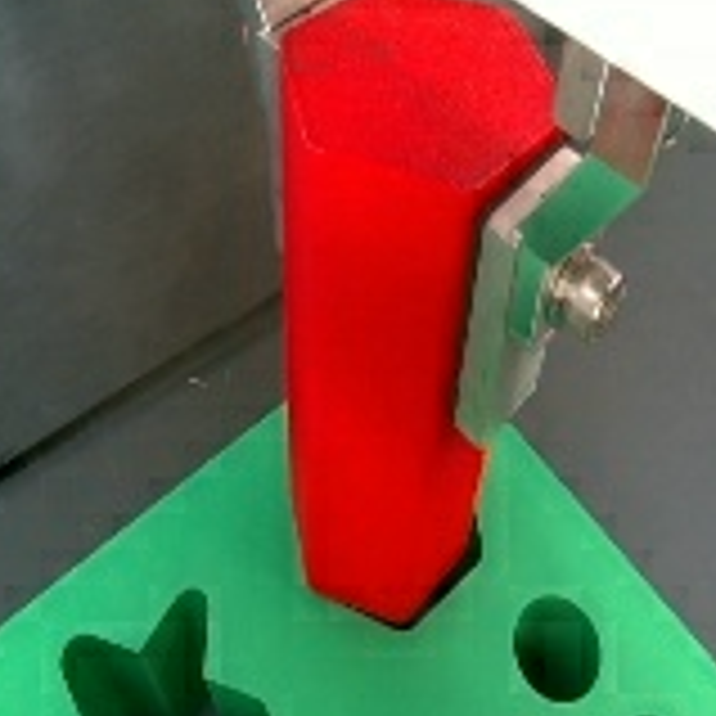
Depth to point (x=691, y=542), please.
1) 24.7 centimetres
2) 12.5 centimetres
1) 24.7 centimetres
Find the depth of point (x=101, y=272).
1) 18.6 centimetres
2) 40.9 centimetres
3) 27.6 centimetres
4) 12.6 centimetres
3) 27.6 centimetres
Estimate depth: point (x=308, y=150).
1) 5.1 centimetres
2) 11.2 centimetres
2) 11.2 centimetres
Tell me which of point (x=461, y=141) and point (x=69, y=385) is more distant from the lens.
1) point (x=69, y=385)
2) point (x=461, y=141)
1) point (x=69, y=385)
Can you tell me which is farther away, point (x=209, y=24) or point (x=209, y=677)?
1) point (x=209, y=24)
2) point (x=209, y=677)
1) point (x=209, y=24)
